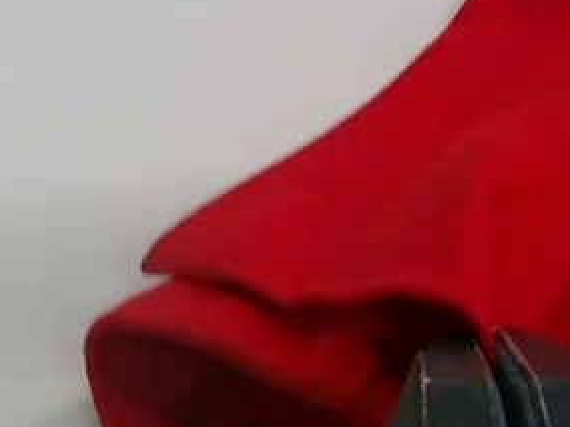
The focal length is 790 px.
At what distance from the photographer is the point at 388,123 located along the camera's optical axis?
0.148m

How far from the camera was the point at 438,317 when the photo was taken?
0.305 feet

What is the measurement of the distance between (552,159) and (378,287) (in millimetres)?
42

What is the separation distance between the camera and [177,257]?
0.117 meters

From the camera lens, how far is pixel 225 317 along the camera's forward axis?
0.103 m

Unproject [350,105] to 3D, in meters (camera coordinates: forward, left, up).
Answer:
(0.167, -0.014, 0.022)

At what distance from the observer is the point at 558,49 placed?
155 millimetres

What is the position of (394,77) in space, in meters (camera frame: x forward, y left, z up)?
(0.172, -0.024, 0.029)

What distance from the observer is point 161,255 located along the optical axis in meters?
0.121

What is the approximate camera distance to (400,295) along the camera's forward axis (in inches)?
3.70

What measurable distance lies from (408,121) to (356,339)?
61 millimetres

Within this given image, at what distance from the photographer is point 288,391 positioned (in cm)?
10.6

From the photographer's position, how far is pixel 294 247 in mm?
110

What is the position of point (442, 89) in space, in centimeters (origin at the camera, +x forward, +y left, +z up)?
(15.3, -3.1, 2.4)

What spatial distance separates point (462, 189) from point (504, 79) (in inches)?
2.17
